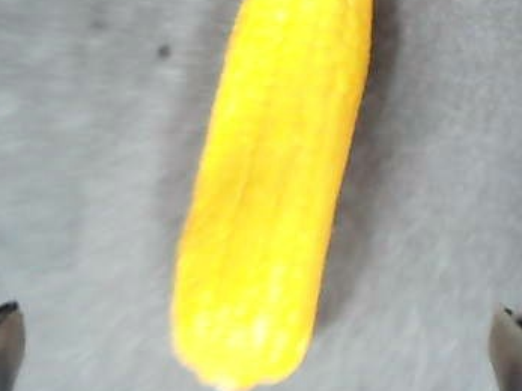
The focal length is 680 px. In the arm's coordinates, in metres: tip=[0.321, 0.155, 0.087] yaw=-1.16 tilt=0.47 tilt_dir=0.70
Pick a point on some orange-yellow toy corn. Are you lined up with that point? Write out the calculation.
Orange-yellow toy corn: at (253, 245)
Going straight down, the gripper lands at: (291, 304)
Gap right in the image ~ -0.011 m
Gap up in the image ~ 0.016 m
Image right, in the arm's axes = (cos(yaw), sin(yaw)) = (cos(-1.16), sin(-1.16)) = (0.399, -0.917)
Image up, in the arm's axes = (-sin(yaw), cos(yaw)) = (0.917, 0.399)
Move = gap right * image right + gap up * image up = -0.011 * (0.399, -0.917) + 0.016 * (0.917, 0.399) = (0.010, 0.016) m
Target = tip + move = (0.321, 0.155) + (0.010, 0.016) = (0.331, 0.171) m
Length of the move = sqrt(0.010**2 + 0.016**2) = 0.019 m
Lined up (within 0.02 m)? 0.019 < 0.02, so yes
